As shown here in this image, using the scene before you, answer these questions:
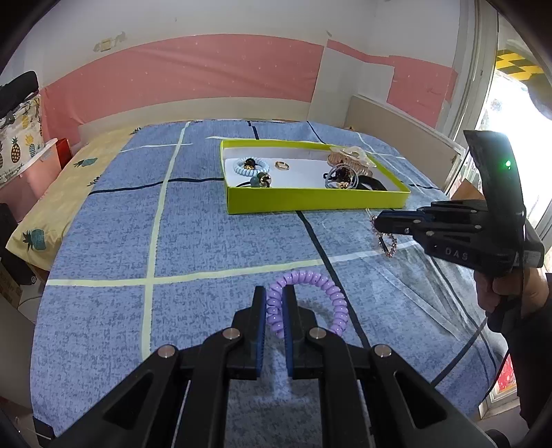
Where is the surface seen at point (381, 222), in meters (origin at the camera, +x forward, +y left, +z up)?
(0.196, -0.110, 0.015)

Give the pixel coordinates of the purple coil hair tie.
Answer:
(311, 296)

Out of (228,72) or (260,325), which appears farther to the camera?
(228,72)

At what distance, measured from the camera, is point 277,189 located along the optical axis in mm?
218

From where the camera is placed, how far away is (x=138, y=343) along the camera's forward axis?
11.6cm

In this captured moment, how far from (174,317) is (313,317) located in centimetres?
10.6

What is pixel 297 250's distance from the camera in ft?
0.670

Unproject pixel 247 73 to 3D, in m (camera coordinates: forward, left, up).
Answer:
(1.054, 0.161, 1.043)

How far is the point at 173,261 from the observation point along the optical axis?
0.174 meters

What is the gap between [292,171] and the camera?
1.044 ft

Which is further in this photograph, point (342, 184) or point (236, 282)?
point (342, 184)

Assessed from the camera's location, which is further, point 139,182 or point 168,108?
point 168,108

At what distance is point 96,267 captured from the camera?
0.493ft

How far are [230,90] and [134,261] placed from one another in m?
1.365

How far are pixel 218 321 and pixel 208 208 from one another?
13.2 cm

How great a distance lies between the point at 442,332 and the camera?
0.486 feet

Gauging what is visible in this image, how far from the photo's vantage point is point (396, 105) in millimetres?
939

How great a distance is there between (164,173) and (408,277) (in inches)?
13.72
